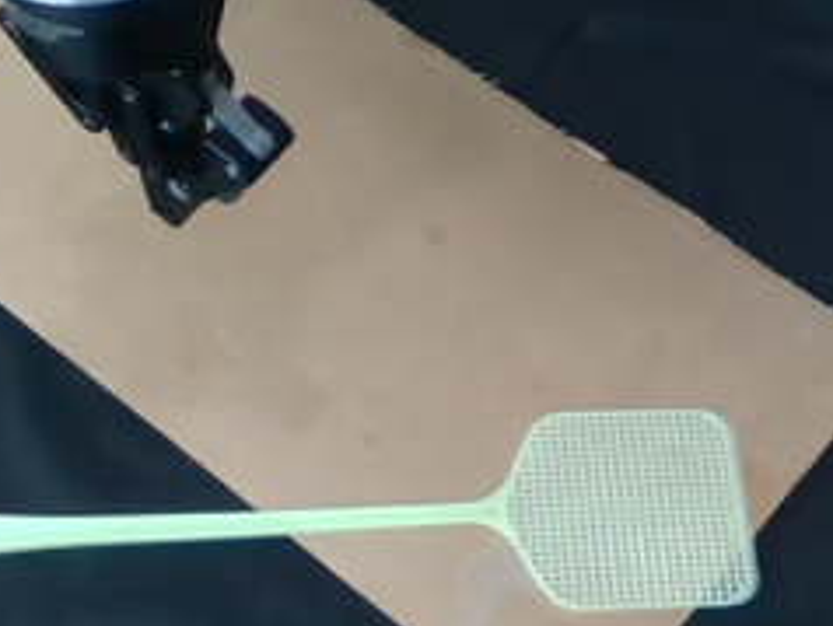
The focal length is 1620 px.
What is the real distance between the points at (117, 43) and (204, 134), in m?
0.103
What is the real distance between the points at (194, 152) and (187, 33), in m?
0.088
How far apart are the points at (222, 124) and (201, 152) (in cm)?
4.9
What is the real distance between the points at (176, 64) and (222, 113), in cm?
3.0
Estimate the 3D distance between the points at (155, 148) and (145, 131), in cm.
1.3
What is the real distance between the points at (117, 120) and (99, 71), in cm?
7.2
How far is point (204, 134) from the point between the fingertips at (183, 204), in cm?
5.3
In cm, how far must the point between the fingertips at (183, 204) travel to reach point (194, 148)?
5.5
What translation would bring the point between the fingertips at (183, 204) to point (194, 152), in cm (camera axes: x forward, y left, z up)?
-5.2, -1.2, 1.5
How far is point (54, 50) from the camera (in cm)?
52.4
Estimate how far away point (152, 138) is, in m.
0.585
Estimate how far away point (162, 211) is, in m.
0.655
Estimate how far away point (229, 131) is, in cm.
56.4
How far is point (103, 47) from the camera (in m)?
0.518
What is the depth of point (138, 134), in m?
0.588
